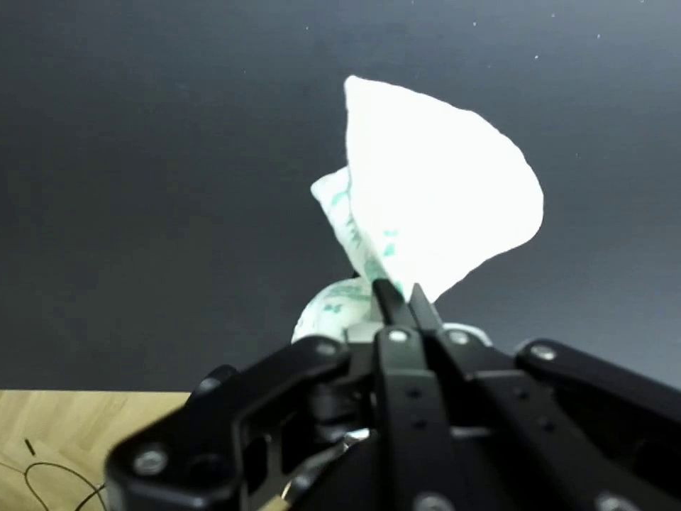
depth from camera for point (250,319) Answer: 58.0 cm
how far away is point (288,418) from the camera in this shot Answer: 11.2 cm
How far does point (583,177) lie from the point of view of this shot? Answer: 46.8 cm
